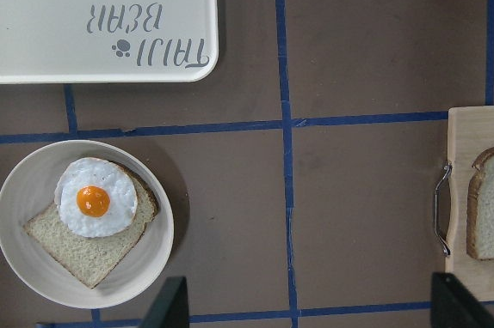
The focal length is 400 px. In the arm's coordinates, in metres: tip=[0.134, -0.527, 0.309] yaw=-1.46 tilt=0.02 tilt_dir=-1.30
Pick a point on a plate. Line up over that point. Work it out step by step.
Plate: pixel (29, 186)
Spot straight below the gripper: (284, 165)
Offset right in the image ≈ -0.293 m
Offset up in the image ≈ -0.016 m
Image right, in the arm's axes = (cos(yaw), sin(yaw)) = (cos(-1.46), sin(-1.46)) = (0.111, -0.994)
Image up, in the arm's axes = (-sin(yaw), cos(yaw)) = (0.994, 0.111)
Move = offset right × image right + offset up × image up = -0.293 × (0.111, -0.994) + (-0.016) × (0.994, 0.111) = (-0.048, 0.289) m
Target = tip + move = (0.134, -0.527) + (-0.048, 0.289) = (0.086, -0.238) m
Distance to move = √((-0.048)² + 0.289²) = 0.293 m
Lined up before moving (within 0.02 m)? 0.293 ≥ 0.02, so no
